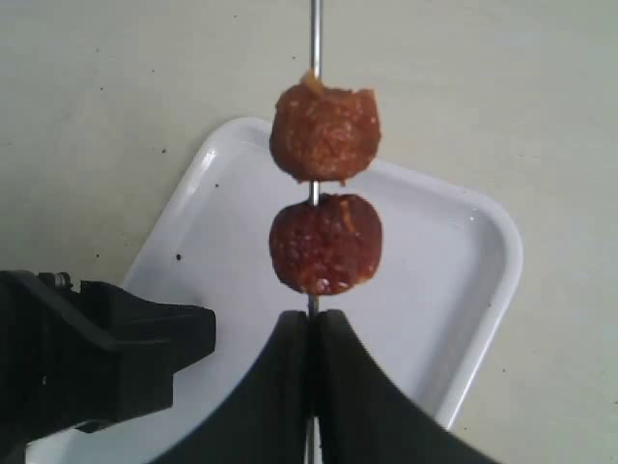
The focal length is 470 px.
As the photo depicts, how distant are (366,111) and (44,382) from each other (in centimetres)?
13.9

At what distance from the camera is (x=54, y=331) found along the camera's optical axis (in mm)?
160

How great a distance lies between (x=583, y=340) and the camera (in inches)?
7.15

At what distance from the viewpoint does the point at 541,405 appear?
181 millimetres

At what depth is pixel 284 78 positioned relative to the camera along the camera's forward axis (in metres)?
0.294

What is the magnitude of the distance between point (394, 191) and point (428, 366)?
0.082 meters

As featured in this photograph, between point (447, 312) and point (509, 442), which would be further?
point (447, 312)

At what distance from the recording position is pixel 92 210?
13.09 inches

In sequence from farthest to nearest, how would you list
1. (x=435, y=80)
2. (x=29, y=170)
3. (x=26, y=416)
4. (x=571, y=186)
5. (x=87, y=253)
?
(x=29, y=170)
(x=87, y=253)
(x=435, y=80)
(x=571, y=186)
(x=26, y=416)

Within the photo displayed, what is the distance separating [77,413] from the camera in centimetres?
15.6

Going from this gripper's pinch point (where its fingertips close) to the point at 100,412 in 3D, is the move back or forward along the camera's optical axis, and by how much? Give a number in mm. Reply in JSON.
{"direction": "forward", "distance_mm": 34}

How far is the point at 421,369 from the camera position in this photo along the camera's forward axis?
0.663ft

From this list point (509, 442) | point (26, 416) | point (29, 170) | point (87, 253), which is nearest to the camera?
point (26, 416)

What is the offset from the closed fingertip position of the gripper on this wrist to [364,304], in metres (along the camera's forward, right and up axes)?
(0.102, 0.025, -0.009)

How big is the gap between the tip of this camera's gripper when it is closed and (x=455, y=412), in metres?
0.096

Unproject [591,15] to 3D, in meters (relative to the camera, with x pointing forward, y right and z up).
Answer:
(0.223, 0.132, 0.092)

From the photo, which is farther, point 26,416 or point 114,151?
point 114,151

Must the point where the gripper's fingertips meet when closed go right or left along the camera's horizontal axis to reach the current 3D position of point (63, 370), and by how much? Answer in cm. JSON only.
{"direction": "left", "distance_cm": 8.2}

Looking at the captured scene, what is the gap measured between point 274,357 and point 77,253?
276 millimetres

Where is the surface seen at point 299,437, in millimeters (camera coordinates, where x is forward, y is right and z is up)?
(67, -1, -31)

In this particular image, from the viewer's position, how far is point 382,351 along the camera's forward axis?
211 millimetres

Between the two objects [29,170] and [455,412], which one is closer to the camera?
[455,412]

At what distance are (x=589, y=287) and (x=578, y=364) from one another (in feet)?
0.098

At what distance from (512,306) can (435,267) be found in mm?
35

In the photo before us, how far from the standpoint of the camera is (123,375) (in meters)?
0.155

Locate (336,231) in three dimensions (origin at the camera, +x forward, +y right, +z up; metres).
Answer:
(0.102, 0.006, -0.004)

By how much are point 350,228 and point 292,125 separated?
2.5cm
